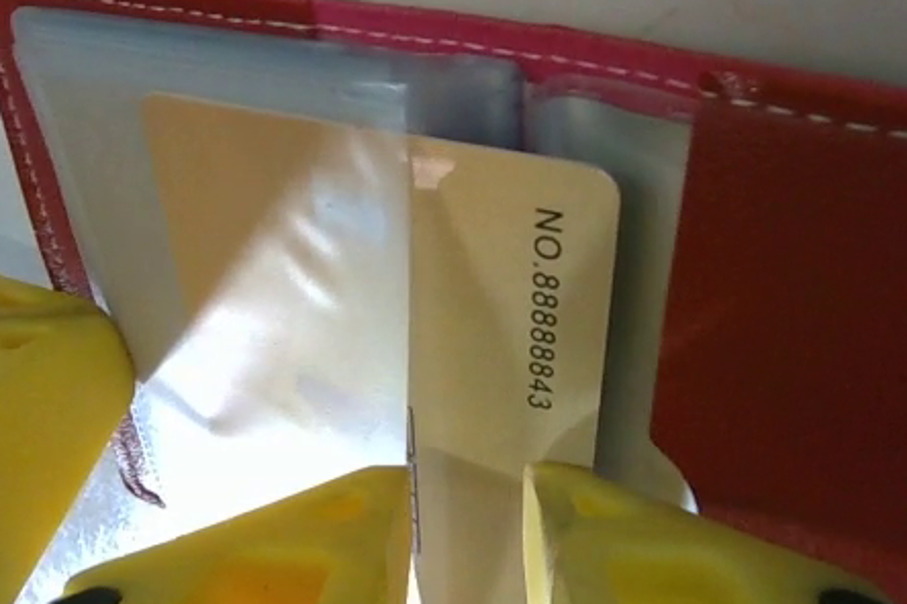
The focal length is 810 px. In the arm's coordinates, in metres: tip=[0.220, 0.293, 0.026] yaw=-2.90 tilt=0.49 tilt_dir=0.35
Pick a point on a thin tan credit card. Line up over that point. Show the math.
Thin tan credit card: pixel (513, 229)
Going straight down, the gripper lands at: (481, 486)
Gap right in the image ≈ 0.003 m
Gap up in the image ≈ 0.035 m
Image right, in the arm's axes = (cos(yaw), sin(yaw)) = (cos(-2.90), sin(-2.90)) = (-0.971, -0.239)
Image up, in the arm's axes = (-sin(yaw), cos(yaw)) = (0.239, -0.971)
Move = gap right · image right + gap up · image up = 0.003 · (-0.971, -0.239) + 0.035 · (0.239, -0.971) = (0.005, -0.035) m
Goal = tip + move = (0.220, 0.293) + (0.005, -0.035) = (0.225, 0.258) m
Distance to move = √(0.005² + (-0.035)²) = 0.035 m
Lined up already (within 0.02 m)? 0.035 ≥ 0.02, so no
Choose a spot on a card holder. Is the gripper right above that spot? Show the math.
Card holder: pixel (863, 219)
Going straight down, the gripper lands at: (481, 486)
Gap right in the image ≈ 0.032 m
Gap up in the image ≈ 0.044 m
Image right, in the arm's axes = (cos(yaw), sin(yaw)) = (cos(-2.90), sin(-2.90)) = (-0.971, -0.239)
Image up, in the arm's axes = (-sin(yaw), cos(yaw)) = (0.239, -0.971)
Move = gap right · image right + gap up · image up = 0.032 · (-0.971, -0.239) + 0.044 · (0.239, -0.971) = (-0.021, -0.050) m
Goal = tip + move = (0.220, 0.293) + (-0.021, -0.050) = (0.199, 0.243) m
Distance to move = √((-0.021)² + (-0.050)²) = 0.054 m
Lined up (within 0.02 m)? 0.054 ≥ 0.02, so no
